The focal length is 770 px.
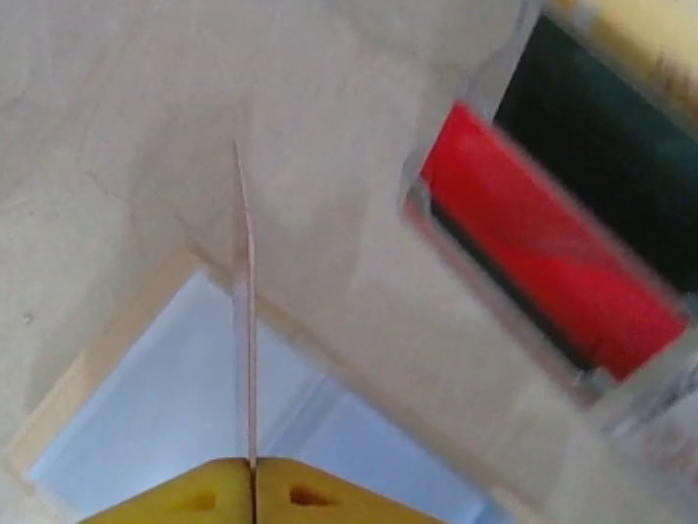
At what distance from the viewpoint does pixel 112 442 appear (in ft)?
0.876

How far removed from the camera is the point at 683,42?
0.655 ft

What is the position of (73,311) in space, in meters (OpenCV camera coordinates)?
(-0.107, 0.020, 0.289)

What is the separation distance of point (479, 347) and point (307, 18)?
150mm

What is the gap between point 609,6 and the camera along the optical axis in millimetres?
210

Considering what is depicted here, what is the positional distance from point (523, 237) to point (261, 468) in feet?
0.546

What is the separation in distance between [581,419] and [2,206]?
0.235 meters

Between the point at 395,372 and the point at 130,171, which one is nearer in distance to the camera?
the point at 395,372

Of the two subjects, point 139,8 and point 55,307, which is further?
point 139,8

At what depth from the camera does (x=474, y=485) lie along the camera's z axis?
25.2 cm

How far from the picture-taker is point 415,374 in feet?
0.871

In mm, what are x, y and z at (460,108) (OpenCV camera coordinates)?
(33, -47, 237)

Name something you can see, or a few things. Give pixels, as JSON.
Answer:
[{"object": "thin card", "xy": [247, 292]}]

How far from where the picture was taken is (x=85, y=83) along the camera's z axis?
32.1 centimetres

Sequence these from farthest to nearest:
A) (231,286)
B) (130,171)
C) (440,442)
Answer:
(130,171) → (231,286) → (440,442)

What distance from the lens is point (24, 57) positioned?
32.9 centimetres

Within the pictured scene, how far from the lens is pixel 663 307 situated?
0.213 meters

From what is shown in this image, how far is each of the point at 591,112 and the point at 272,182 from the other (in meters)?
0.121
